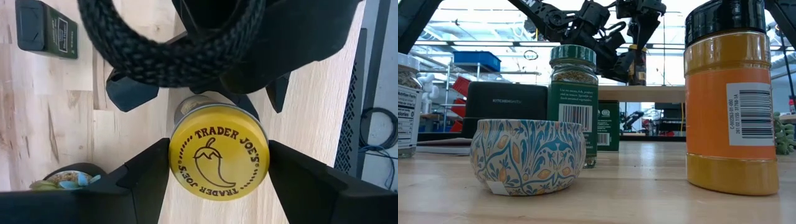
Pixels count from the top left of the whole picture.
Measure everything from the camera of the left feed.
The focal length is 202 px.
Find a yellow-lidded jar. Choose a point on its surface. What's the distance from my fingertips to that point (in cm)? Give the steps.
Where the fingertips would meet: pixel (219, 147), depth ≈ 10.9 cm
Yellow-lidded jar: pixel (219, 156), depth ≈ 9.4 cm
Forward = object depth - fingertip depth = 9.4 - 10.9 = -1.5 cm
Right of the fingertips ≈ -0.2 cm
Down from the fingertips ≈ 0.2 cm
Total distance = sqrt(forward^2 + right^2 + down^2) = sqrt((-1.5)^2 + (-0.2)^2 + 0.2^2) = 1.5 cm
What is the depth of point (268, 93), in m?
0.180
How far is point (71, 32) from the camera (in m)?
0.299
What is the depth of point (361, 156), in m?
1.274
